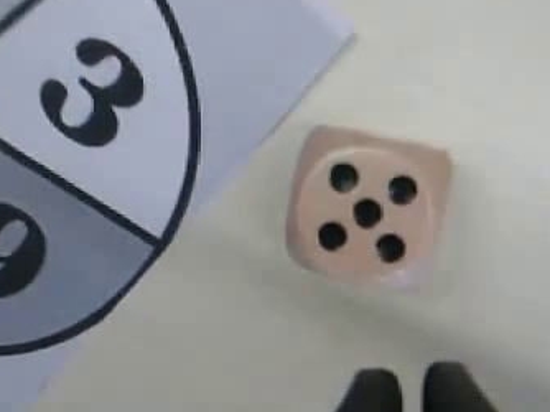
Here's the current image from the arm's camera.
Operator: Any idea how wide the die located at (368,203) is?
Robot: That'd be about 2.9 centimetres.
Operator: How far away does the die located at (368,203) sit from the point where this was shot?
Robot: Around 15.5 centimetres.
